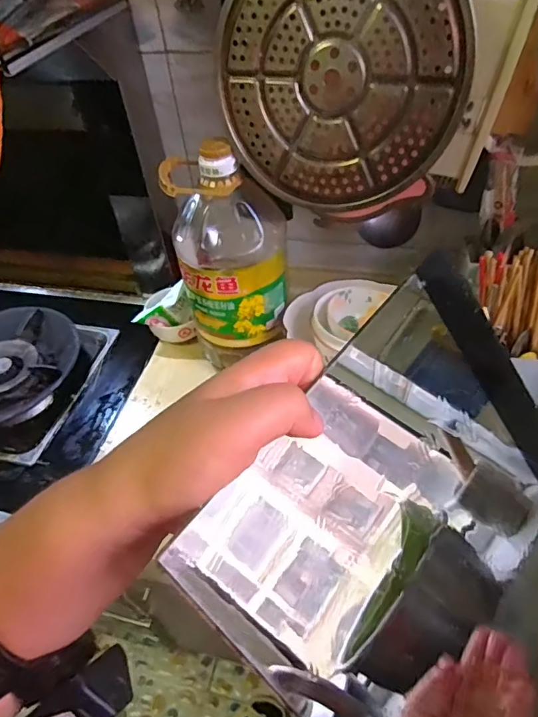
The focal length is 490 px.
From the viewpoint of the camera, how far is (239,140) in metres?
0.572

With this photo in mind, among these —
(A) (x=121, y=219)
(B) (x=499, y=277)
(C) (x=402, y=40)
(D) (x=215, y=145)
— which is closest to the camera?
(C) (x=402, y=40)

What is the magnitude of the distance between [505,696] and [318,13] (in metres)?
0.622

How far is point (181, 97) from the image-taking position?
734mm

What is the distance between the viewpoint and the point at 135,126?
709 mm

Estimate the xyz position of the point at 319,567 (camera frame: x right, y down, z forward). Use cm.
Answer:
(7.8, 32.3, 76.2)

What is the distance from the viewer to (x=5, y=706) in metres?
0.273

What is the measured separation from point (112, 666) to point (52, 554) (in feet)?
0.292

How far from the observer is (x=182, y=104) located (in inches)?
29.22

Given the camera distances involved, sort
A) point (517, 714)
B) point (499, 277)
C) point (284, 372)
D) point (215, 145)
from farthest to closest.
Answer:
point (215, 145) > point (499, 277) > point (517, 714) > point (284, 372)

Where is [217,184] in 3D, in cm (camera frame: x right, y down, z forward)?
(-6.4, -21.4, 59.4)

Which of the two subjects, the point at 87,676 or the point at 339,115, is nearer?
the point at 87,676

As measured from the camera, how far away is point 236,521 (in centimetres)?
81.0

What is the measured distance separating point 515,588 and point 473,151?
23.40 inches

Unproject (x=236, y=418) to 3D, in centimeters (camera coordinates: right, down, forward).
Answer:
(-1.4, 2.6, 21.1)

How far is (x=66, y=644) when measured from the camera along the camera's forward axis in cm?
27.0

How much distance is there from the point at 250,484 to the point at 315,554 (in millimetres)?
149

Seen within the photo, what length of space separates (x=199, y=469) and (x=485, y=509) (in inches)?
31.11

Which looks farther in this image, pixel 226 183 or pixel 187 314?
pixel 187 314

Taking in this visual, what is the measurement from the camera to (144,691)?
1196 mm

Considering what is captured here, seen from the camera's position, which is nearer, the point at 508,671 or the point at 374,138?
the point at 508,671

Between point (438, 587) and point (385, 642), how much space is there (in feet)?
0.350

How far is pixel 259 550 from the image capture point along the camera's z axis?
2.617ft
